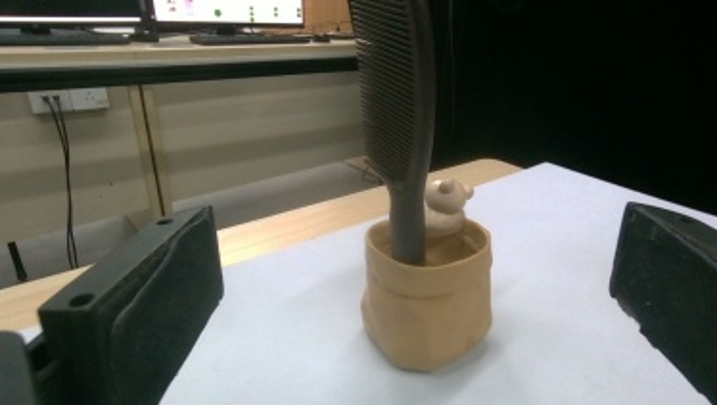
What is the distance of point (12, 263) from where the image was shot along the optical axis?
1.390 m

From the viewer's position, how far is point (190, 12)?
1.508 metres

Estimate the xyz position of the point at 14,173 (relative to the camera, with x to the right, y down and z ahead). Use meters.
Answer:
(-0.890, -0.075, 1.102)

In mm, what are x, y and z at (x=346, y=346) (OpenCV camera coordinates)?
(-8, 93, 272)

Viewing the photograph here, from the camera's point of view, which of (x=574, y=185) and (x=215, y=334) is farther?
(x=574, y=185)

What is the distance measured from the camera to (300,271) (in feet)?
1.132

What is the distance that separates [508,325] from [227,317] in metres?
0.198

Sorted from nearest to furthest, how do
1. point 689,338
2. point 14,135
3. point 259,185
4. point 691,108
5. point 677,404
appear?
point 689,338, point 677,404, point 691,108, point 14,135, point 259,185

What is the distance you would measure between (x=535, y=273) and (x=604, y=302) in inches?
2.17

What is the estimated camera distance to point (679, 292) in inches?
2.80

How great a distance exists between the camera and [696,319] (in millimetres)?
68

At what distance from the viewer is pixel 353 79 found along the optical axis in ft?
5.514

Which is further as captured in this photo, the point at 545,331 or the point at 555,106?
the point at 555,106

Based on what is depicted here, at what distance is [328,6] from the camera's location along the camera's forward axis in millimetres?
1898

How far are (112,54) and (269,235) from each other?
951 mm

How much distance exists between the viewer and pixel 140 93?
1242 mm

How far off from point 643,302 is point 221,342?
25.1 cm

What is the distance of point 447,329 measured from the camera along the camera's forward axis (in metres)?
0.239

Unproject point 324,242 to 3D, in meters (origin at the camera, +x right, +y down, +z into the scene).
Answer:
(-0.031, 0.037, 0.387)

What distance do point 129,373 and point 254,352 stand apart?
0.710 ft

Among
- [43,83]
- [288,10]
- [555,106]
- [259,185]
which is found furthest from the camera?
[259,185]

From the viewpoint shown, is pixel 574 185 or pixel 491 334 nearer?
pixel 491 334

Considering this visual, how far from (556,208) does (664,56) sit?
45.5 centimetres
